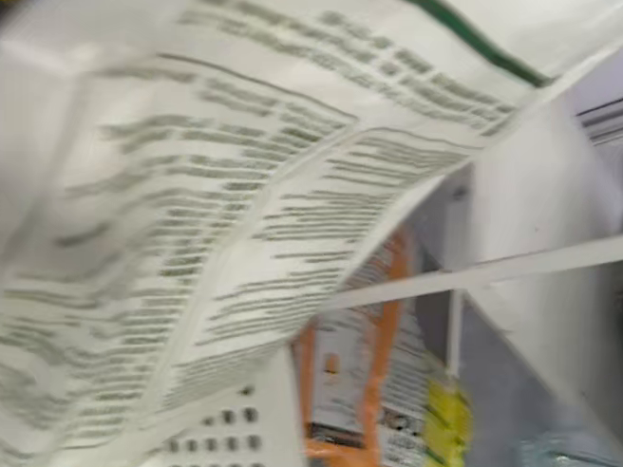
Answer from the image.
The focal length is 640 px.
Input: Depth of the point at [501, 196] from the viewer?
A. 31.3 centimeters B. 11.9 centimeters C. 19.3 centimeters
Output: A
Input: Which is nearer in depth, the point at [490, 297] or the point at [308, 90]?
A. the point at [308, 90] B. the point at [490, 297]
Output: A
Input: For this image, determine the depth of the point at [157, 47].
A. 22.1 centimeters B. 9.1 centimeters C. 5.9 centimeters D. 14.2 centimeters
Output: B
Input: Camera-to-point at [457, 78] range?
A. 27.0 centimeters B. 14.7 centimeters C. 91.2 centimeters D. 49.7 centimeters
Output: B
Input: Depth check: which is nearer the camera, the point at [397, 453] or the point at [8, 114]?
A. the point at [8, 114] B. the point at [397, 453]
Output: A
